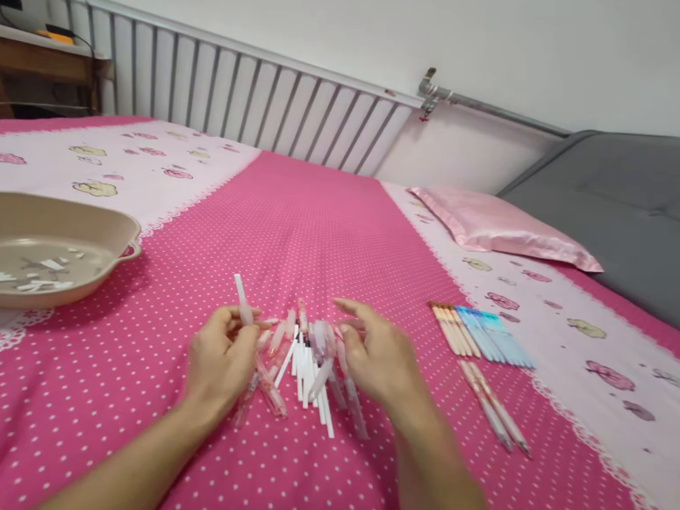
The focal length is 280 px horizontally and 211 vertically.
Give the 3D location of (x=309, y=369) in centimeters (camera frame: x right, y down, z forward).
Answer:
(-3.8, 18.0, 31.8)

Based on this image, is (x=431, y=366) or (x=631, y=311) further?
(x=631, y=311)

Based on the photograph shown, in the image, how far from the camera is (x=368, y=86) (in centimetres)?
141.8

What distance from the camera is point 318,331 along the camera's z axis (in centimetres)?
37.3

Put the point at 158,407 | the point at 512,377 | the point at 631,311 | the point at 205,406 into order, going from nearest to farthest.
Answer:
the point at 205,406 → the point at 158,407 → the point at 512,377 → the point at 631,311

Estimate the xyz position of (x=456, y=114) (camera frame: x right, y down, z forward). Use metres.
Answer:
(0.554, -0.925, 1.569)

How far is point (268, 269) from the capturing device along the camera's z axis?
47.9 cm

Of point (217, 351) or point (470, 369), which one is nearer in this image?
point (217, 351)

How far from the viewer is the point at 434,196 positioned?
1.45 meters

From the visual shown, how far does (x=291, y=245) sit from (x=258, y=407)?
1.350 ft

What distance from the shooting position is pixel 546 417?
1.336 ft

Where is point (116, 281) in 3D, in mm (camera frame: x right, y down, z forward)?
(-295, 45, 315)

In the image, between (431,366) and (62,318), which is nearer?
(62,318)

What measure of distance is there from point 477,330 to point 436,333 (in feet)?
0.32

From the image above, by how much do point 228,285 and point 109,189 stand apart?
423 millimetres

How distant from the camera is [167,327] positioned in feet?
0.94

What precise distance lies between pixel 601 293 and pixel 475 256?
0.41 meters

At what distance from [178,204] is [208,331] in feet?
1.63

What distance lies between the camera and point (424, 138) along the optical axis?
5.424 ft

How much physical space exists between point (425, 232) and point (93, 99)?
185.8cm

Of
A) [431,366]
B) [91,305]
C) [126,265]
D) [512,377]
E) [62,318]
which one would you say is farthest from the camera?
[512,377]

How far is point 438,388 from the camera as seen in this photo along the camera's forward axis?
1.224 ft

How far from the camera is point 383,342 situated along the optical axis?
23.4 centimetres
